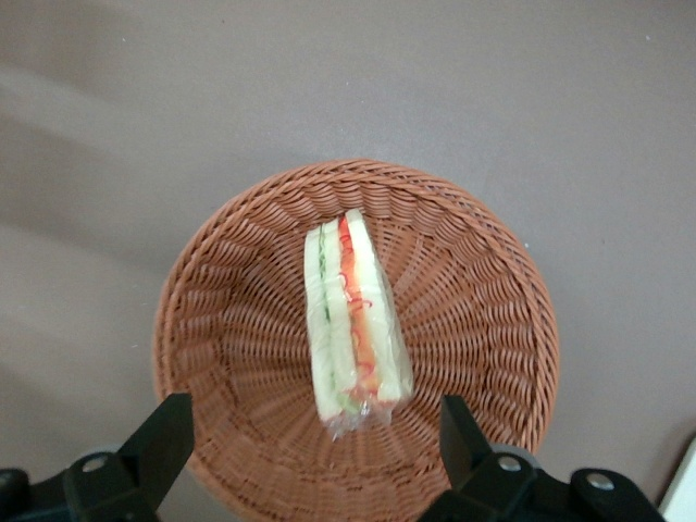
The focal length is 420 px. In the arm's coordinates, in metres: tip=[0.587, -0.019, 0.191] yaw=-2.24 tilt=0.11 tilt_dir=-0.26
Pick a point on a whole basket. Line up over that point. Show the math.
Whole basket: pixel (474, 310)
Where the gripper would land: (335, 348)
Gap right in the picture ≈ 0.104 m
Gap up in the picture ≈ 0.004 m
Picture right, in the arm's axes = (cos(yaw), sin(yaw)) = (cos(-2.24), sin(-2.24)) = (-0.620, -0.784)
Picture up, in the arm's axes = (-sin(yaw), cos(yaw)) = (0.784, -0.620)
Move = gap right × picture right + gap up × picture up = 0.104 × (-0.620, -0.784) + 0.004 × (0.784, -0.620) = (-0.061, -0.084) m
New position = tip + move = (0.587, -0.019) + (-0.061, -0.084) = (0.526, -0.103) m
Distance to move = √((-0.061)² + (-0.084)²) = 0.104 m
Lined up already (within 0.02 m)? 0.104 ≥ 0.02, so no
